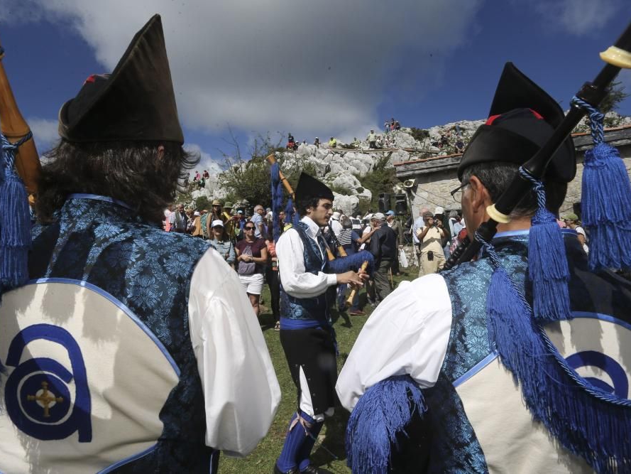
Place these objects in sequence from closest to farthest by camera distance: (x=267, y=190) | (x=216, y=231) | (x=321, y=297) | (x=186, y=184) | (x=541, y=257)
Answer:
(x=541, y=257) → (x=186, y=184) → (x=321, y=297) → (x=216, y=231) → (x=267, y=190)

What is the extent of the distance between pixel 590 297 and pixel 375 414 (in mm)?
666

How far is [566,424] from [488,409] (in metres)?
0.19

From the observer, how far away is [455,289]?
116cm

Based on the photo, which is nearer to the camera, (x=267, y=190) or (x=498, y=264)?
(x=498, y=264)

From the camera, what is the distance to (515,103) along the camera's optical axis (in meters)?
1.37

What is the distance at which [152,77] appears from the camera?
47.5 inches

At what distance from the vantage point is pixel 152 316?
108 centimetres

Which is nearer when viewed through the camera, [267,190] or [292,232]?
[292,232]

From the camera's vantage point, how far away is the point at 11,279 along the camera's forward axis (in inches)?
40.3

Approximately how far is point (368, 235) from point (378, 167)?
33.9 metres

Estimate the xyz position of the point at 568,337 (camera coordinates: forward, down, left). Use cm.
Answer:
(108, 27, -68)

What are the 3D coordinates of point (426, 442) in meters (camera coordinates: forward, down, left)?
(1.20, 0.62, -0.33)

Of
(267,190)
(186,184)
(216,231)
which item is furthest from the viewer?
(267,190)

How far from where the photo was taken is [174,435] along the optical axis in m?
1.12

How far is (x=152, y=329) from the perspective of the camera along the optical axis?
1.07m

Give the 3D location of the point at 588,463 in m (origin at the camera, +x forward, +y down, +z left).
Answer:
(1.07, 0.60, -0.72)

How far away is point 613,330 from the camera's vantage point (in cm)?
108

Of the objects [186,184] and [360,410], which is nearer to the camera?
[360,410]

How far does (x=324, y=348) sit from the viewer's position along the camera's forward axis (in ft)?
10.1

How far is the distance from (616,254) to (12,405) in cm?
160

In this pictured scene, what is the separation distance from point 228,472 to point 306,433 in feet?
2.61

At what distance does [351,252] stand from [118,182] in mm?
7965
